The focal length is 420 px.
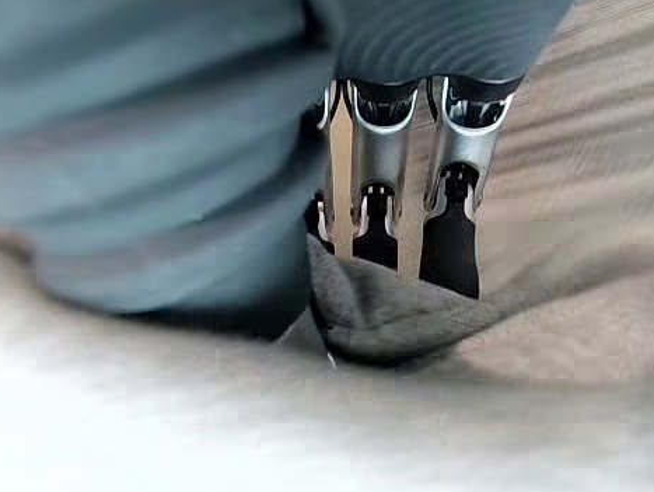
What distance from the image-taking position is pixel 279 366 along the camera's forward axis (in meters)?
0.06

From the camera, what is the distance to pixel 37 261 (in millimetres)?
56

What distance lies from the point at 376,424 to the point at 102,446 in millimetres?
35

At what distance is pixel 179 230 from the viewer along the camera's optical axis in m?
0.06

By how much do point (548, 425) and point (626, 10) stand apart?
1.312 feet

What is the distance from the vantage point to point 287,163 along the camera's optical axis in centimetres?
6.3

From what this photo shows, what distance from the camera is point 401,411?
0.208 ft

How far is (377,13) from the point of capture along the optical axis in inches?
2.58

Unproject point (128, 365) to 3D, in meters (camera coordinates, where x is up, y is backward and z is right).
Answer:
(-0.016, -0.057, -0.026)

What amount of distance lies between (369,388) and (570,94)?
15.24 inches

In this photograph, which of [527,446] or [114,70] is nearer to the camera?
[114,70]

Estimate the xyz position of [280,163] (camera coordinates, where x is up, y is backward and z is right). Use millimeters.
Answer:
(12, -61, -7)

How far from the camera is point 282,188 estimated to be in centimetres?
6.2

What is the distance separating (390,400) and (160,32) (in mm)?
56

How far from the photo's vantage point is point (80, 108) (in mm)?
44

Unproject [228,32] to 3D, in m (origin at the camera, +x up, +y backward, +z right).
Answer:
(0.023, -0.046, -0.010)

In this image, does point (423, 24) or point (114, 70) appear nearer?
point (114, 70)

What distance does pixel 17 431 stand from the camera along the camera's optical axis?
0.170ft

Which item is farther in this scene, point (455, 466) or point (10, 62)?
point (455, 466)

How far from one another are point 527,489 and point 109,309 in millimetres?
63
